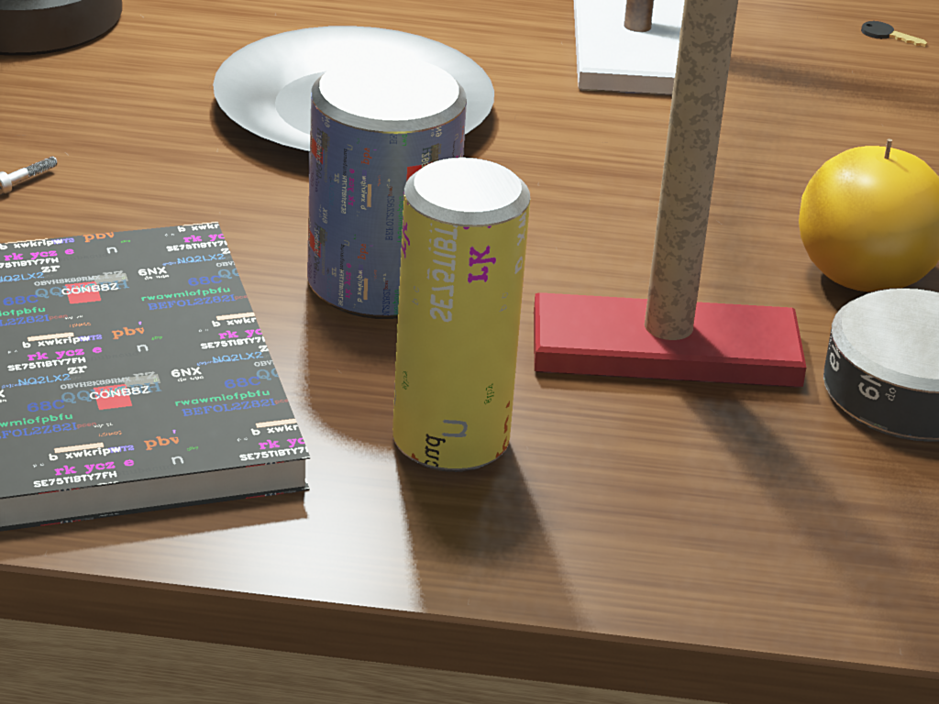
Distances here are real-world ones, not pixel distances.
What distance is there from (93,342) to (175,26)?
373 mm

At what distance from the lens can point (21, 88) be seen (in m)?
1.260

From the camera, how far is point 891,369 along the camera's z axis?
1009 mm

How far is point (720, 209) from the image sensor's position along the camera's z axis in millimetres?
1192

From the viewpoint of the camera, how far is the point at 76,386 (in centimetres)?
99.0

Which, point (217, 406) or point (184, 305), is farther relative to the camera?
point (184, 305)

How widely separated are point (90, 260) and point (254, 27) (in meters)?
0.312

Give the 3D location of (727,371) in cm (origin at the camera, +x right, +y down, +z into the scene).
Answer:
(12.2, 0.9, 104.8)

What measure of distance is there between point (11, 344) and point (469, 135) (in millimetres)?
334

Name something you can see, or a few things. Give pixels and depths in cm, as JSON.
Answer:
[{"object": "bolt", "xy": [25, 173], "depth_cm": 116.6}]

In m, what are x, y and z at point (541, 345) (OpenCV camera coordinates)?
(0.034, -0.003, 1.045)

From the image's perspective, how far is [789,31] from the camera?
4.537ft

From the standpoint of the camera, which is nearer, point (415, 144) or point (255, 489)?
point (255, 489)

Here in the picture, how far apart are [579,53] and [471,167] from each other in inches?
15.30

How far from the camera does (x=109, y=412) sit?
97.4 centimetres

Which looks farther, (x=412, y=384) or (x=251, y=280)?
(x=251, y=280)

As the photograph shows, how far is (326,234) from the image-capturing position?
106.4cm

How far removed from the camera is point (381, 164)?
103.0 cm
